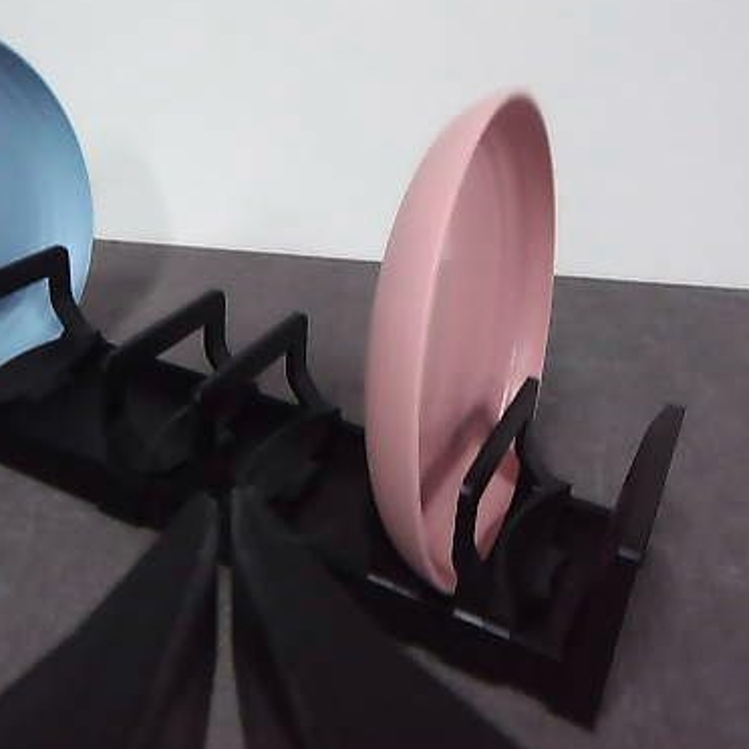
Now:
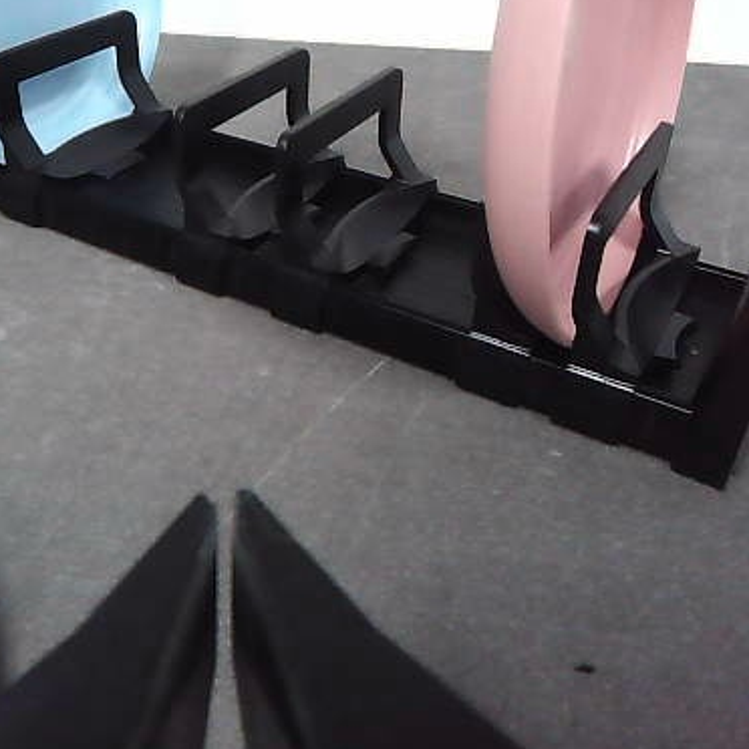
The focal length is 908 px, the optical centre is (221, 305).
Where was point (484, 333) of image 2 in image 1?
[379, 575]
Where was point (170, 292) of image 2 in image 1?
[91, 523]
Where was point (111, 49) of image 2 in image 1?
[44, 280]
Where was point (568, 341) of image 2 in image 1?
[450, 589]
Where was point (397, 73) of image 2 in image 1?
[302, 319]
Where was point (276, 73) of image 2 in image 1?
[194, 317]
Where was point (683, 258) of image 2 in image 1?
[555, 495]
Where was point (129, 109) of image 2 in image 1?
[60, 331]
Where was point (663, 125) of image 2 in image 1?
[529, 381]
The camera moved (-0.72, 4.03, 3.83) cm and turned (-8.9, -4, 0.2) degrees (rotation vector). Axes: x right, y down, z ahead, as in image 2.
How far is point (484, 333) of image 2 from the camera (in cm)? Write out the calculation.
Match in image 1: (379, 575)
Lens distortion: small
Without the rotation = (379, 575) rotated by (8.9, 4, -0.2) degrees = (440, 429)
Disparity in y = 429 - 333 = 96 px
Pixels from centre = 429 - 305 = 124 px
Depth = (focal length * move down - pixels from centre * move ahead) / disparity = (908 * 4.03 - 124 * 3.83) / 96 = (3659.24 - 474.92) / 96 = 3184.32 / 96 = 33.2 cm
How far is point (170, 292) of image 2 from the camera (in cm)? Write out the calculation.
Match in image 1: (91, 523)
Lens distortion: small
Without the rotation = (91, 523) rotated by (8.9, 4, -0.2) degrees = (158, 377)
Disparity in y = 377 - 292 = 85 px
Pixels from centre = 377 - 305 = 72 px
Depth = (focal length * move down - pixels from centre * move ahead) / disparity = (908 * 4.03 - 72 * 3.83) / 85 = (3659.24 - 275.76) / 85 = 3383.48 / 85 = 39.8 cm
